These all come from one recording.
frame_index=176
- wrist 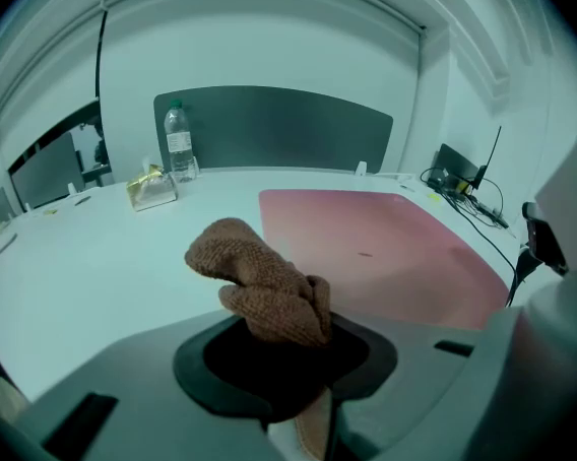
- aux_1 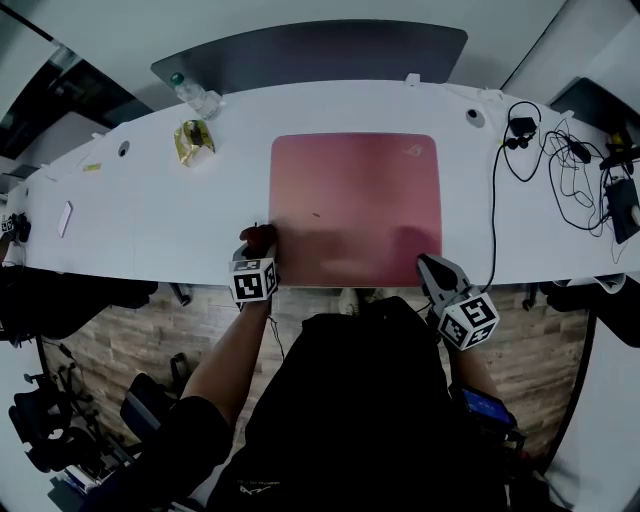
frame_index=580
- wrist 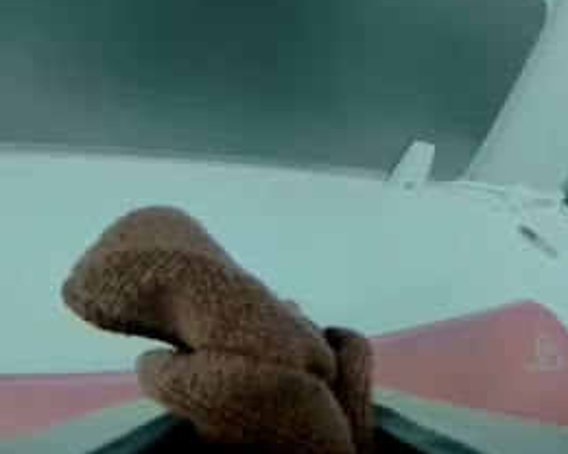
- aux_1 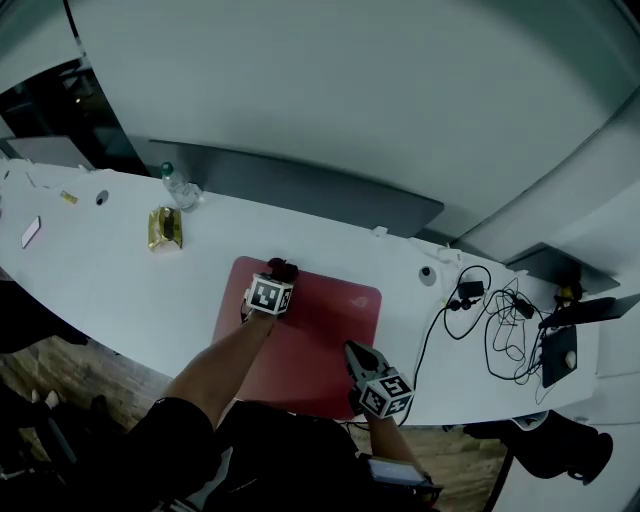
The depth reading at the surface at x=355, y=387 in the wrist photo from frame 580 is 83 millimetres.
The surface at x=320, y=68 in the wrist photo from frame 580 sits 242 millimetres from the camera.
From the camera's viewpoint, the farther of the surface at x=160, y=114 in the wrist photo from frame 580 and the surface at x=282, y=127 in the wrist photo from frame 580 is the surface at x=282, y=127 in the wrist photo from frame 580.
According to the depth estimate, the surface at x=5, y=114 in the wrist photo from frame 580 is 180 millimetres from the camera.
